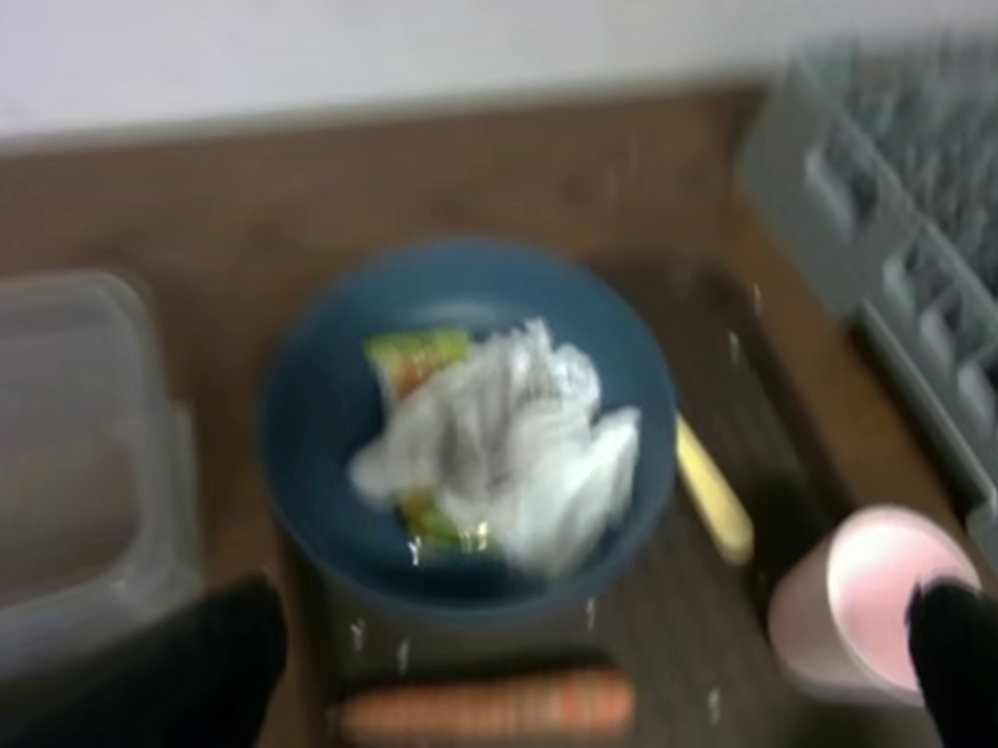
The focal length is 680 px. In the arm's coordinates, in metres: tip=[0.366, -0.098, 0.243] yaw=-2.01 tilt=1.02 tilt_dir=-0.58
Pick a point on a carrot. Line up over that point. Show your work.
Carrot: pixel (579, 703)
Where the gripper would land: (469, 727)
Error right in the image ≈ 0.046 m
Error up in the image ≈ 0.011 m
Image right, in the arm's axes = (cos(yaw), sin(yaw)) = (cos(-2.01), sin(-2.01)) = (-0.425, -0.905)
Image up, in the arm's axes = (-sin(yaw), cos(yaw)) = (0.905, -0.425)
Move = error right * image right + error up * image up = 0.046 * (-0.425, -0.905) + 0.011 * (0.905, -0.425) = (-0.010, -0.046) m
Target = tip + move = (0.366, -0.098) + (-0.010, -0.046) = (0.356, -0.144) m
Distance to move = sqrt((-0.010)^2 + (-0.046)^2) = 0.047 m
Lined up to begin with (within 0.02 m)? 0.047 >= 0.02, so no
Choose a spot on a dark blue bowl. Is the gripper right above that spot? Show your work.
Dark blue bowl: pixel (473, 283)
Where the gripper would land: (469, 727)
Error right in the image ≈ -0.024 m
Error up in the image ≈ 0.222 m
Image right, in the arm's axes = (cos(yaw), sin(yaw)) = (cos(-2.01), sin(-2.01)) = (-0.425, -0.905)
Image up, in the arm's axes = (-sin(yaw), cos(yaw)) = (0.905, -0.425)
Move = error right * image right + error up * image up = -0.024 * (-0.425, -0.905) + 0.222 * (0.905, -0.425) = (0.211, -0.073) m
Target = tip + move = (0.366, -0.098) + (0.211, -0.073) = (0.577, -0.171) m
Distance to move = sqrt(0.211^2 + (-0.073)^2) = 0.223 m
Lined up (within 0.02 m)? 0.223 >= 0.02, so no
